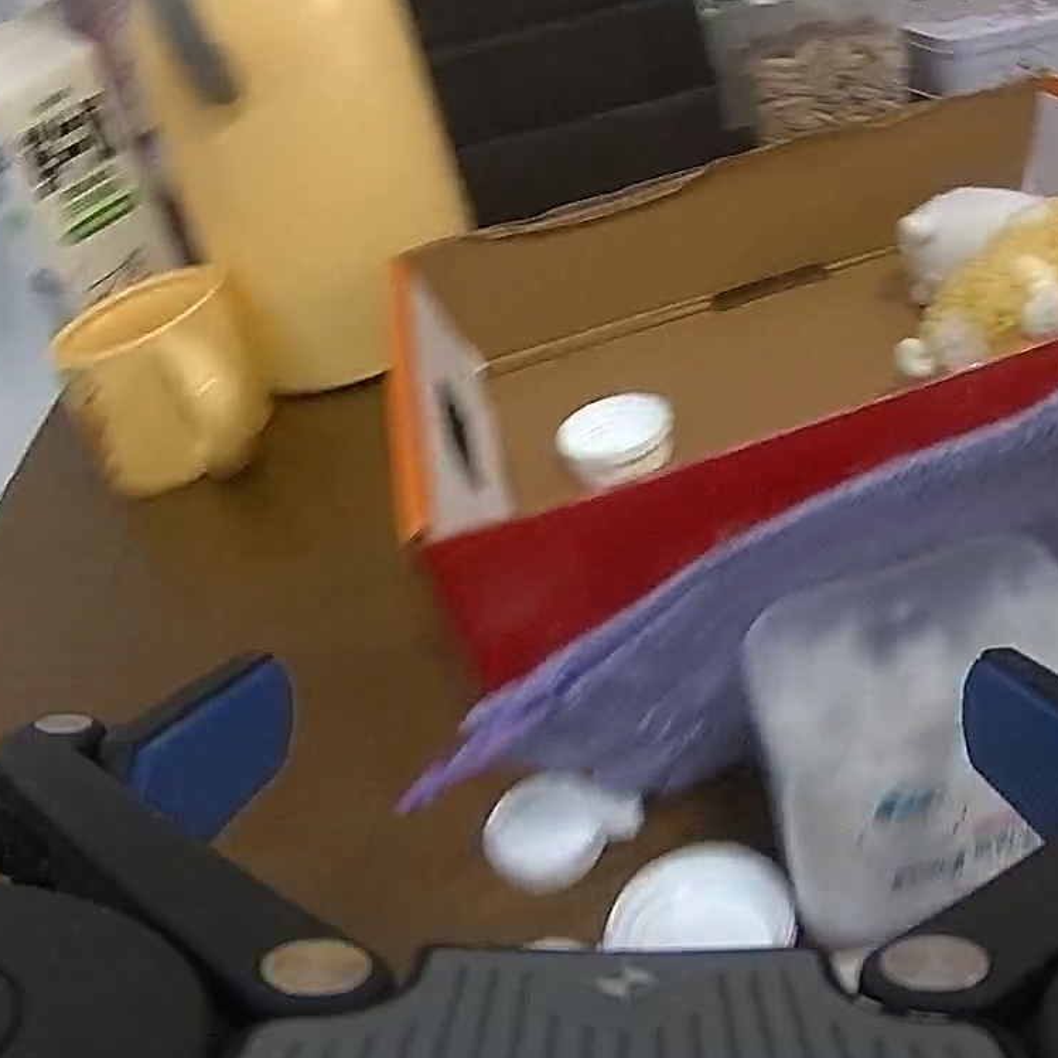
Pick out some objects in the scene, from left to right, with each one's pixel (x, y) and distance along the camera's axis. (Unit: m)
yellow mug: [167, 386]; 0.448 m
white round lid: [548, 830]; 0.249 m
white round lid: [607, 437]; 0.390 m
white round lid: [717, 896]; 0.215 m

